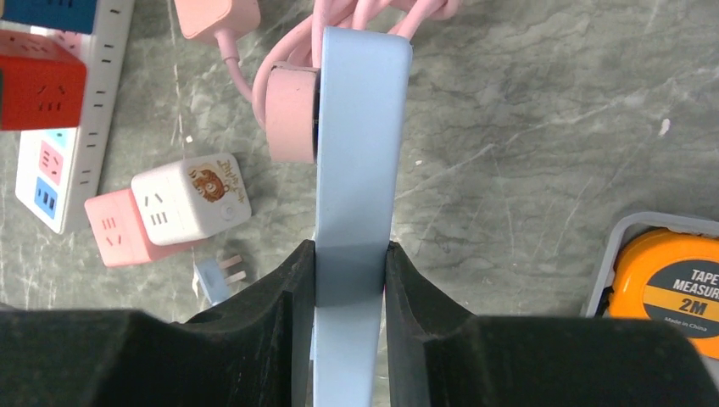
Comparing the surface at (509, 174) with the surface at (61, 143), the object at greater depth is the surface at (61, 143).
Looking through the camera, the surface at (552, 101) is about 7.9 inches away.
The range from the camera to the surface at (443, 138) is 9.0 inches.
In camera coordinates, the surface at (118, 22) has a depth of 11.8 inches.
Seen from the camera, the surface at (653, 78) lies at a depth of 7.2 inches.
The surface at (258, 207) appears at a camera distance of 11.8 inches.
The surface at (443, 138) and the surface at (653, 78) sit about 4.3 inches from each other.
